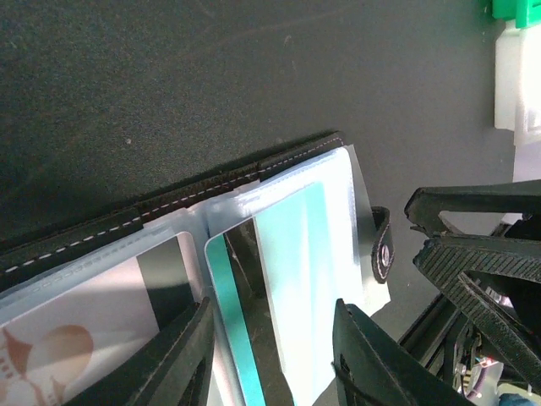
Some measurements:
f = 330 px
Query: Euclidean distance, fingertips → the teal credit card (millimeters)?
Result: 17 mm
